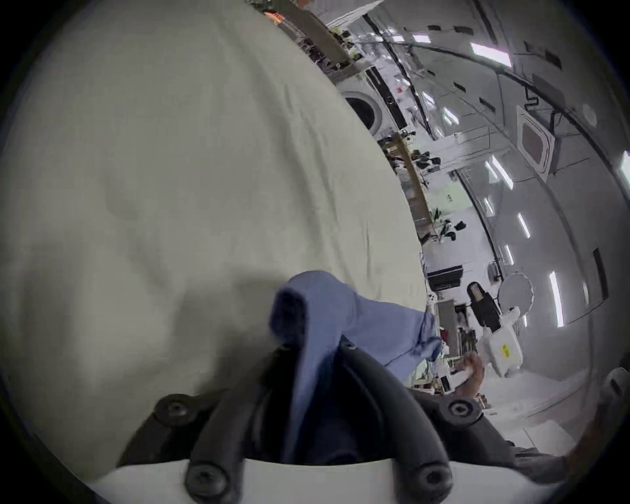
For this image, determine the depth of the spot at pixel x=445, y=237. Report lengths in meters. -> About 3.55 m from the camera.
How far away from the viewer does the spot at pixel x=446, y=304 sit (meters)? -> Around 2.98 m.
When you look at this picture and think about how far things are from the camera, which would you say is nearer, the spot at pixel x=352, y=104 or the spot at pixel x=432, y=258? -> The spot at pixel x=352, y=104, by the look of it.
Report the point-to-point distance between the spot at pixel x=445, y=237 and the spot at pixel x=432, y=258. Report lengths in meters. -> Around 1.01 m.
